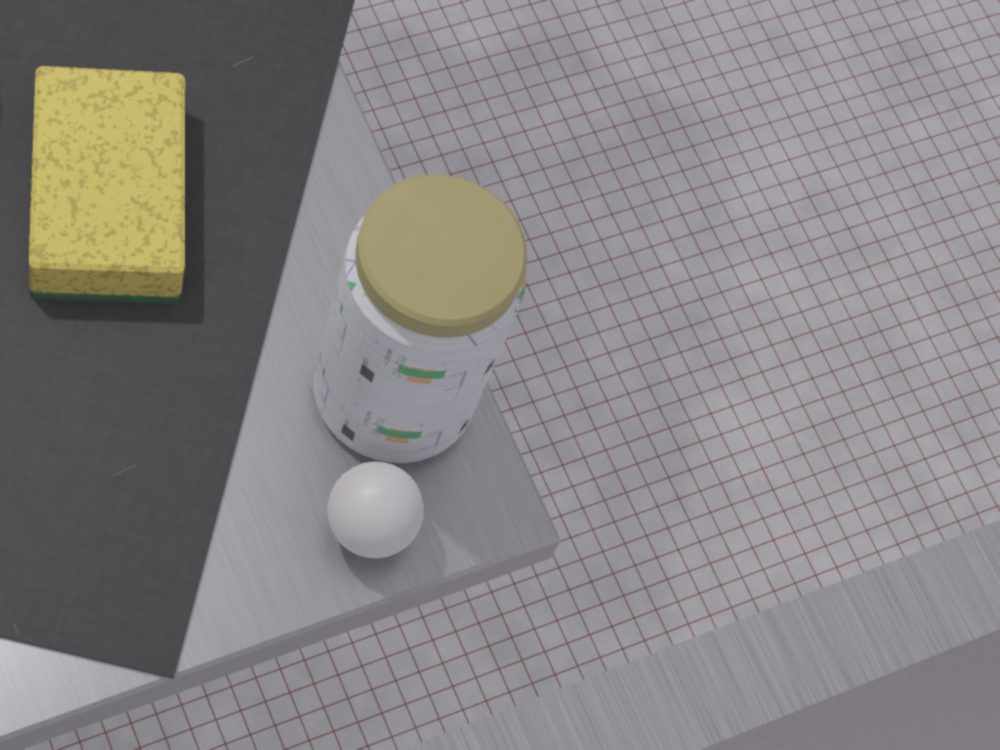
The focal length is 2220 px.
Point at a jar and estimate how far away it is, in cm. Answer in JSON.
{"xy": [419, 316], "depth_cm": 89.6}
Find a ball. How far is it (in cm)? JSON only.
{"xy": [375, 510], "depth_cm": 96.9}
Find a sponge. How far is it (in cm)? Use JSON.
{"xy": [107, 186], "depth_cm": 101.7}
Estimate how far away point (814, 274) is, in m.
2.083
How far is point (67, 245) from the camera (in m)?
1.000
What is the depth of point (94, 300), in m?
1.027
